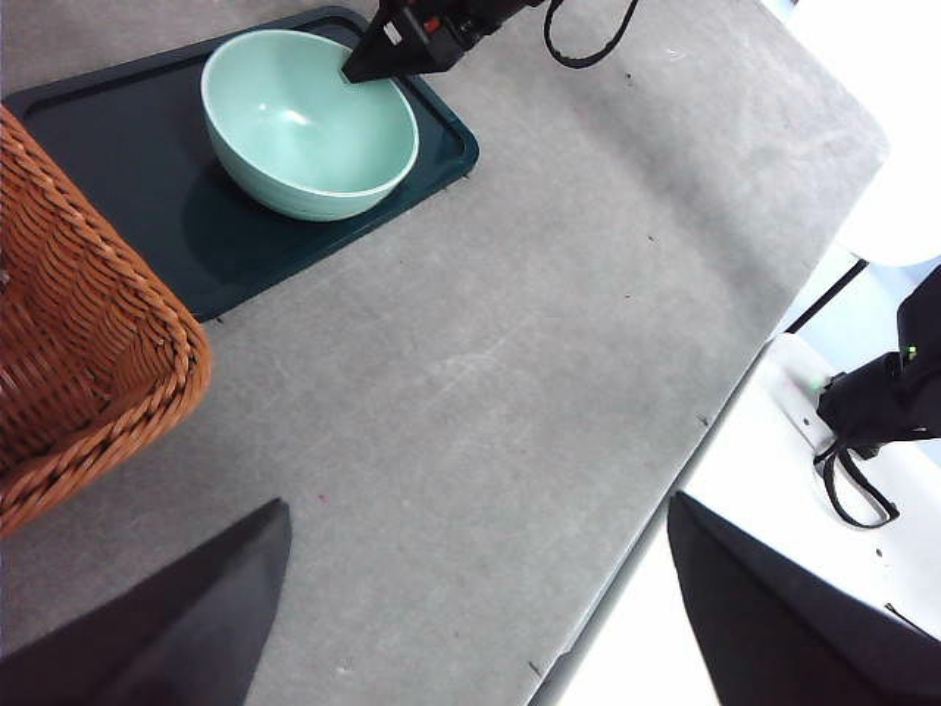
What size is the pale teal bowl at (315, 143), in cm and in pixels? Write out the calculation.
Real span ≈ 12.1 cm
Opposite edges: (211, 56), (389, 191)
Span in the image = sqrt((389 - 211)^2 + (191 - 56)^2) = 223 px
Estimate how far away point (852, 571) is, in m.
0.473
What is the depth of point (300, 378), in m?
0.366
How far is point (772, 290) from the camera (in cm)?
58.9
